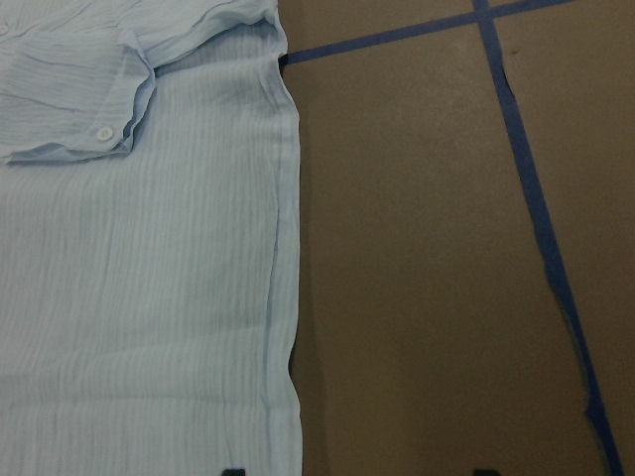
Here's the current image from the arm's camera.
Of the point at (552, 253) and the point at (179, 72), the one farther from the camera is the point at (179, 72).
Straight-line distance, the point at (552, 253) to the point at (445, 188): 6.7 cm.
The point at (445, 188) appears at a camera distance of 27.0 cm.
